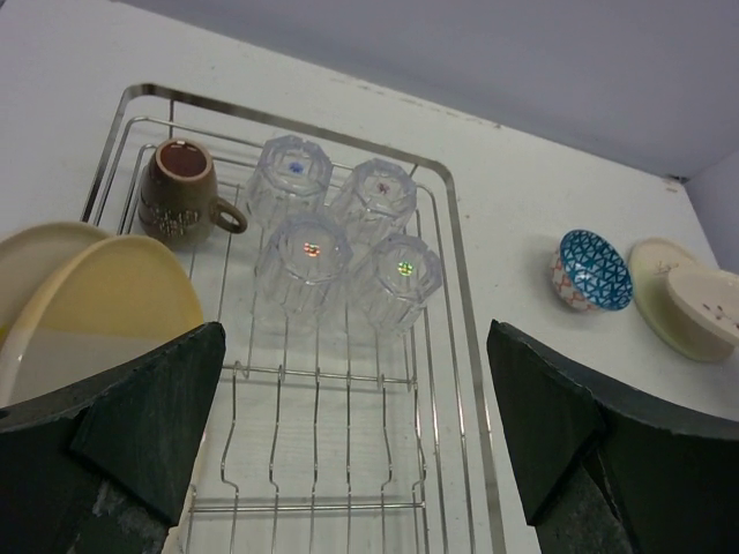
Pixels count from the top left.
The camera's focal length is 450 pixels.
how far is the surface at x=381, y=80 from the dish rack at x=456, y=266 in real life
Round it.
Just about 33 cm.
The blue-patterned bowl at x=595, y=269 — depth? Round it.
I'd say 62 cm.
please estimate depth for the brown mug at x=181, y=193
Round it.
35 cm.
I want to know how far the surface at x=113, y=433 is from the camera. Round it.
I'd say 9 cm.
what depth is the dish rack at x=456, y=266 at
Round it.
56 cm or so.
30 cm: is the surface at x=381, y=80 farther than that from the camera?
Yep
